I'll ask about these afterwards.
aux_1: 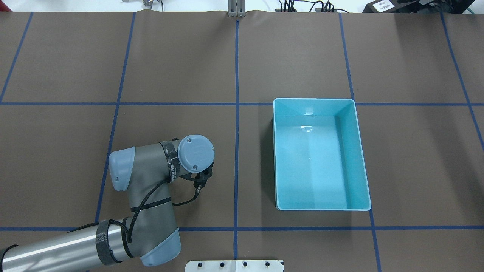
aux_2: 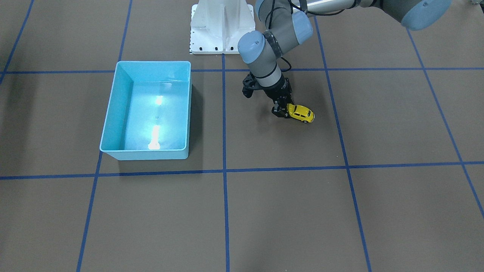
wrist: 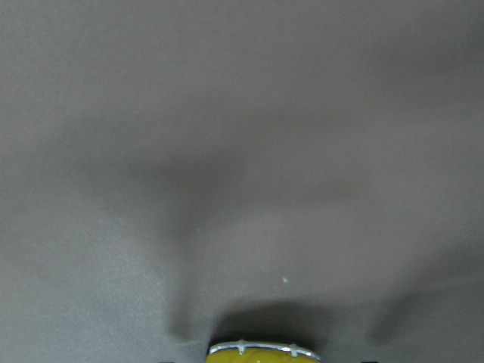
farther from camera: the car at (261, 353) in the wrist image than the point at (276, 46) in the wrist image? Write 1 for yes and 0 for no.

1

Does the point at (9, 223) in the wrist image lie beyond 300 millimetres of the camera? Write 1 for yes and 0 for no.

0

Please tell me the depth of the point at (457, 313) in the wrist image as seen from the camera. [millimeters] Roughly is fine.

138

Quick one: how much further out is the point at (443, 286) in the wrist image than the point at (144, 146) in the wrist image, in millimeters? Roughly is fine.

32

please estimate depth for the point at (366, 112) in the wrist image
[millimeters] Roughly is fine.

94

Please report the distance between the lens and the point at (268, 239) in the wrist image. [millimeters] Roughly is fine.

117

